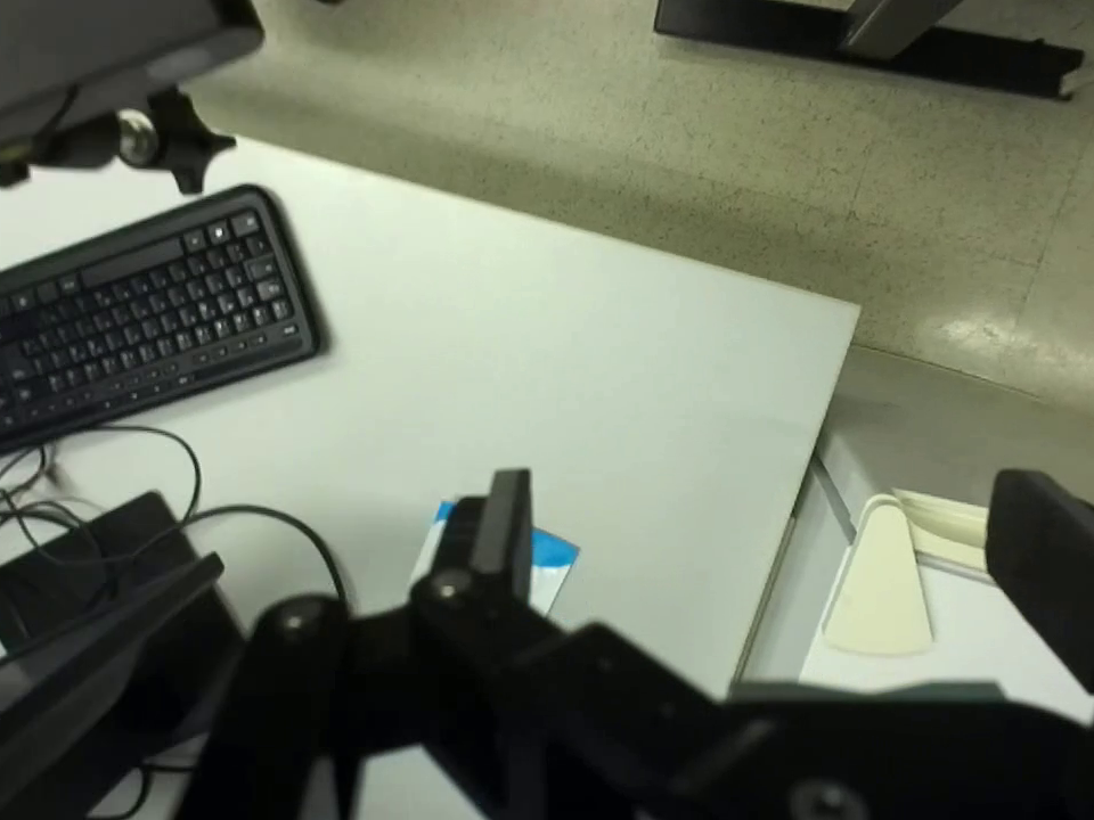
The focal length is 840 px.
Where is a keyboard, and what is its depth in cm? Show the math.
Pixel: (100, 318)
Edges: (56, 252), (113, 418)
Span in the image = √((113 - 56)² + (418 - 252)²) = 176 px
Actual span ≈ 15.7 cm
Depth = focal length · actual span / span in the image = 840 · 15.7 / 176 = 74.9 cm
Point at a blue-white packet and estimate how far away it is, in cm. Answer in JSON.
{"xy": [555, 554], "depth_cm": 81.2}
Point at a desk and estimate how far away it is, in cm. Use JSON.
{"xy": [580, 342], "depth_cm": 76.3}
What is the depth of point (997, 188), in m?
1.44
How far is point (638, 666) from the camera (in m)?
0.09
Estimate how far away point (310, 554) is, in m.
0.84
